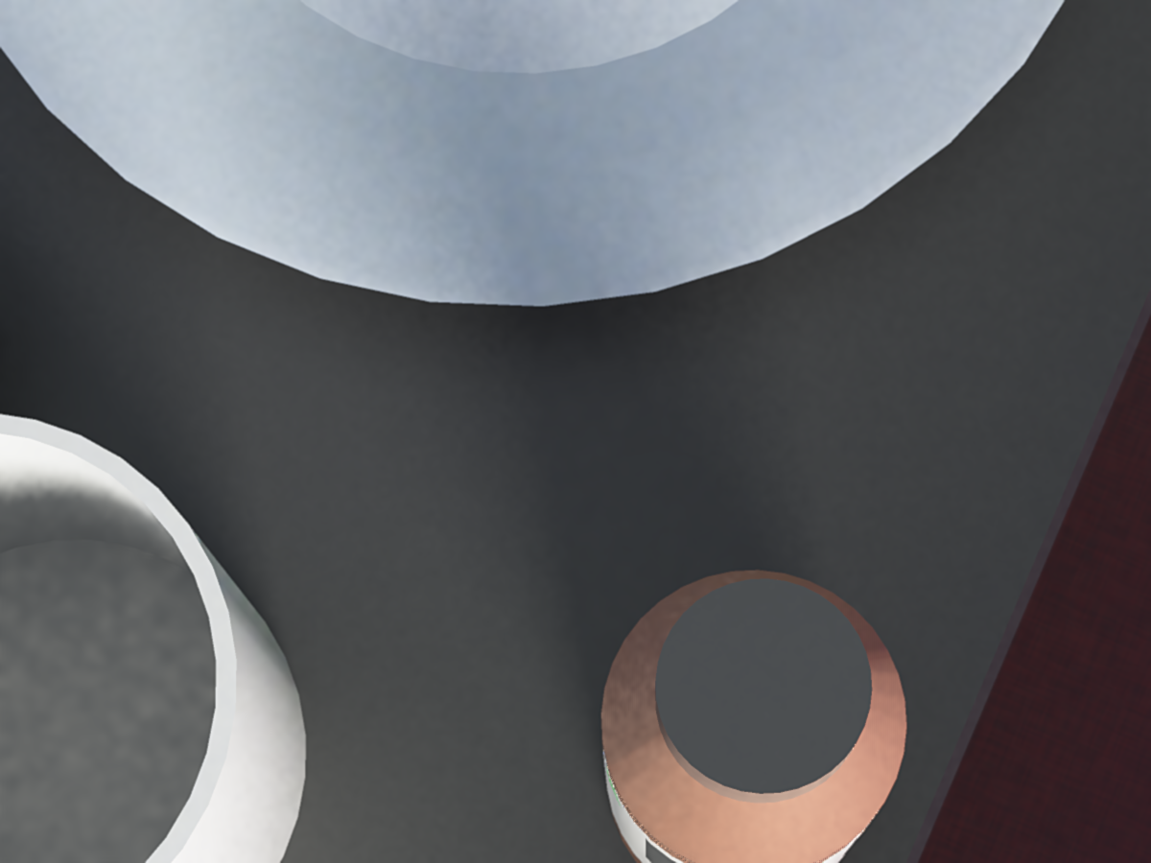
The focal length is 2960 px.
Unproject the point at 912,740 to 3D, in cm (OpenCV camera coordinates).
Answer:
(6.1, 5.6, 53.2)

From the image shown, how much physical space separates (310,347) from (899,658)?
0.403ft

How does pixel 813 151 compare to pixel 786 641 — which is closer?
pixel 786 641

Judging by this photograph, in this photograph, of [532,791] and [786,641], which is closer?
[786,641]

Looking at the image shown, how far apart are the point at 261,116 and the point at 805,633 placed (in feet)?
0.608

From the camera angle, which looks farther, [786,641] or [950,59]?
[950,59]

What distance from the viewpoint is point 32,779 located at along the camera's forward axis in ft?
1.738

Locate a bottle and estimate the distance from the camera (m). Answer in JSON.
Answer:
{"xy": [750, 724], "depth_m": 0.408}

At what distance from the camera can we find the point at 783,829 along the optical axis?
16.94 inches

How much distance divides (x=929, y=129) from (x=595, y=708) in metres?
0.121

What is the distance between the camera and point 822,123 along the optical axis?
0.543 metres

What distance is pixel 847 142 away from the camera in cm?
54.0

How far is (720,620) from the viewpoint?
1.349ft

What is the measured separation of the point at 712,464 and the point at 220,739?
135 mm

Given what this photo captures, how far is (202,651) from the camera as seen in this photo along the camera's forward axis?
1.752 ft

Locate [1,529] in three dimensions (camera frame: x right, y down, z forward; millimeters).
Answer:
(-102, 17, 523)

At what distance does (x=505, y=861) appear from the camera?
1.734ft

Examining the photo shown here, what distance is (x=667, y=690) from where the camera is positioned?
40.9 centimetres
